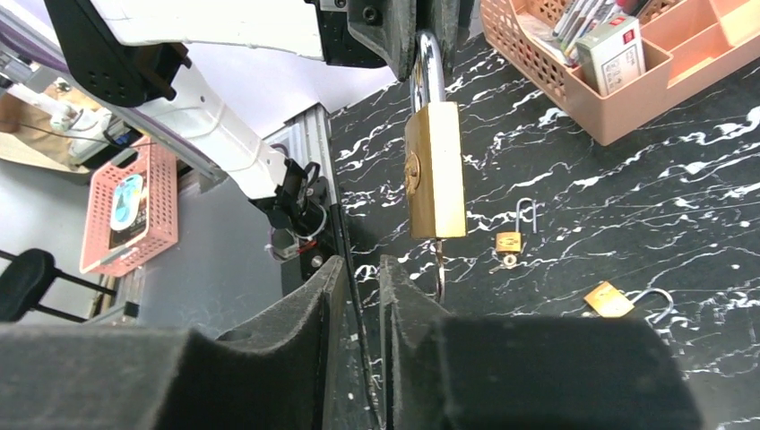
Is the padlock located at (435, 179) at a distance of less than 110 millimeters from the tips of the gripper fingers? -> Yes
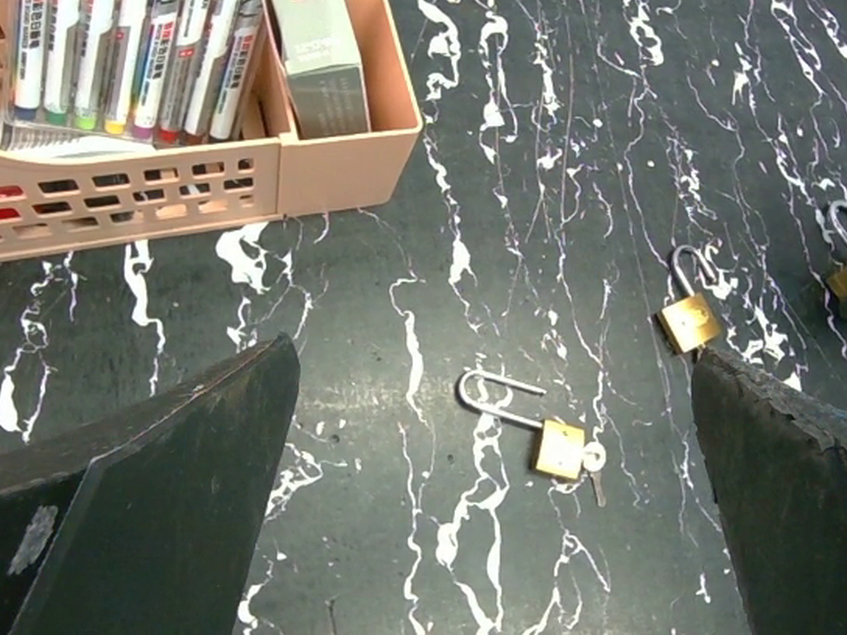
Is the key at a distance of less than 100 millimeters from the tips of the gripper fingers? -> No
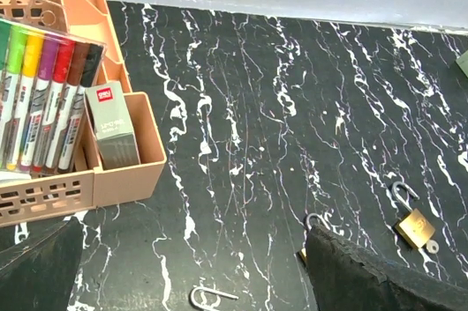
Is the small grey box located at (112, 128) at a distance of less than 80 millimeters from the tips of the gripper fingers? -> No
